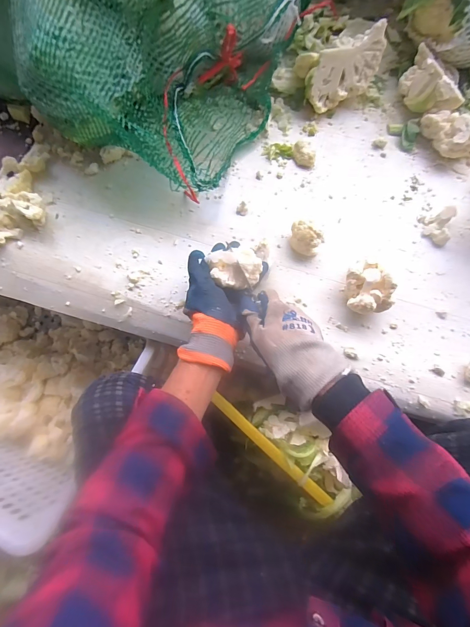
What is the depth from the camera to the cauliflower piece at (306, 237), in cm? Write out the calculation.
Opposite edges: (306, 221), (306, 258)
Actual size across the view ≈ 5.5 cm
Apparent size = 258 − 221 = 37 px
Focal length ≈ 320 px
Depth = focal length × actual size ÷ apparent size = 320 × 5.5 ÷ 37 = 47.6 cm
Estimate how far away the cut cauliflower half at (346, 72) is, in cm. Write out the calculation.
Opposite edges: (385, 19), (317, 113)
Actual size across the view ≈ 19.0 cm
Apparent size = √((385 − 317)² + (113 − 19)²) = 116 px
Depth = focal length × actual size ÷ apparent size = 320 × 19.0 ÷ 116 = 52.4 cm
